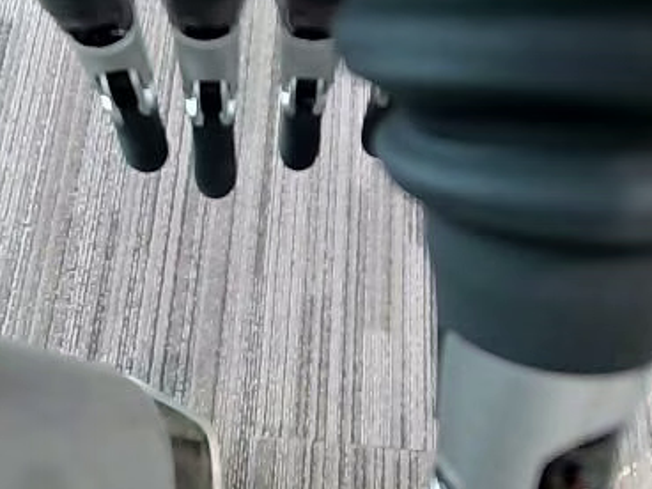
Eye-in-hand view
Q1. Judging by depth only, is the point at (603, 450) nearer to the viewer than the point at (257, 174)? (Y/N)
A1. Y

Q2. Which is closer to where the photo was taken from, the point at (378, 465) or the point at (434, 107)?
A2. the point at (434, 107)

Q3. Can you see whether the point at (167, 229) or the point at (236, 2) is farther from the camera?
A3. the point at (167, 229)

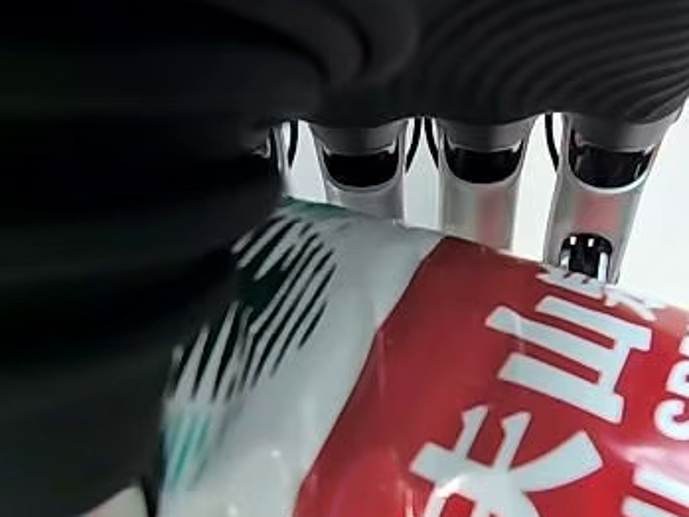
Q4. Judging by depth only, is the point at (226, 249) nearer to the viewer than the point at (652, 119)? (Y/N)
A4. Y

Q5. Which is closer to where the photo was taken from, the point at (391, 182) or the point at (154, 433)?
A5. the point at (154, 433)

Q6. Can you see whether the point at (421, 413) or the point at (261, 101) is farther from the camera?
A6. the point at (421, 413)

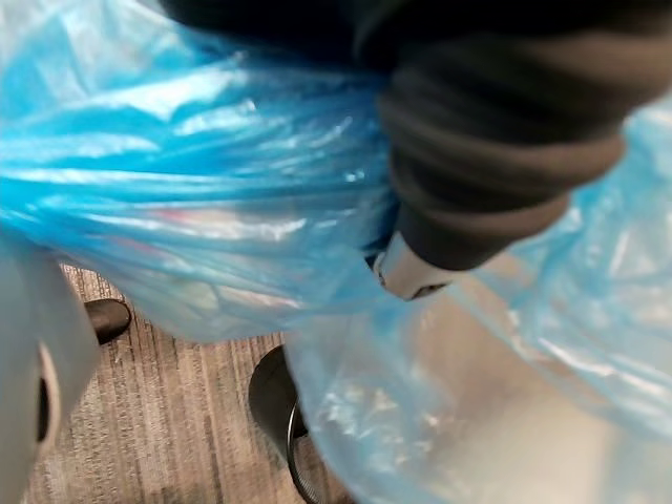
Q7. Judging by depth only, is the point at (96, 22) nearer to the viewer than the point at (237, 438)? (Y/N)
A7. Y

Q8. Which is closer to where the photo was taken from, the point at (276, 88) or the point at (161, 335)?
A8. the point at (276, 88)

Q9. Can you see whether the point at (336, 95) or the point at (74, 468) is farther from the camera?
A9. the point at (74, 468)

